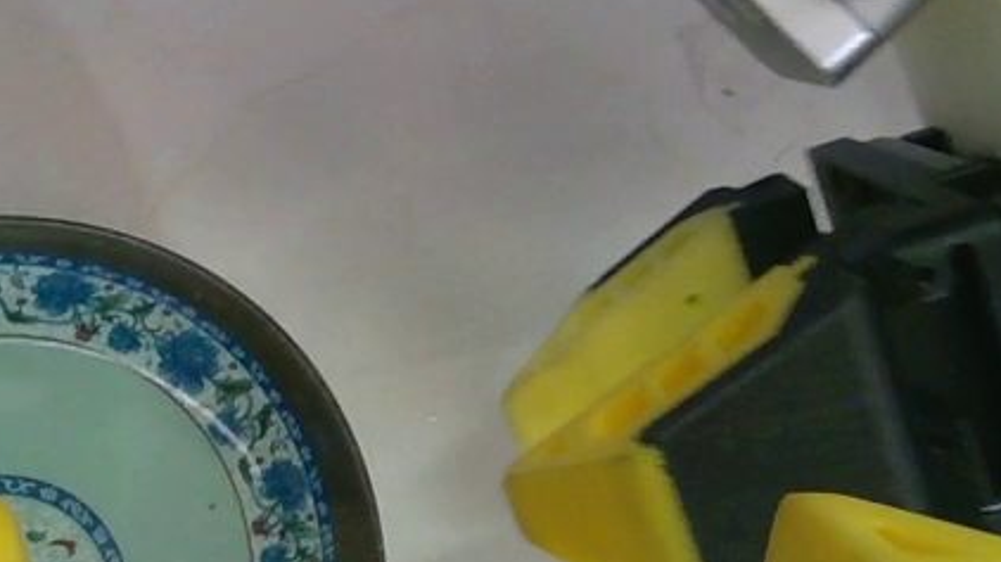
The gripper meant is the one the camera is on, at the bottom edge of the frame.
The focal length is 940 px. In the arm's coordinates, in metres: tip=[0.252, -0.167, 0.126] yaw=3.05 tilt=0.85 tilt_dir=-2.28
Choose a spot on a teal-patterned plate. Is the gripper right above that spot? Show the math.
Teal-patterned plate: at (148, 465)
Spot straight below the gripper: (100, 475)
Offset right in the image ≈ 0.010 m
Offset up in the image ≈ 0.001 m
Image right, in the arm's axes = (cos(yaw), sin(yaw)) = (cos(3.05), sin(3.05)) = (-0.996, 0.091)
Image up, in the arm's axes = (-sin(yaw), cos(yaw)) = (-0.091, -0.996)
Move = offset right × image right + offset up × image up = 0.010 × (-0.996, 0.091) + 0.001 × (-0.091, -0.996) = (-0.010, 0.000) m
Goal = tip + move = (0.252, -0.167) + (-0.010, 0.000) = (0.242, -0.167) m
Length of the move = √((-0.010)² + 0.000²) = 0.010 m
Lined up (within 0.02 m)? 0.010 < 0.02, so yes
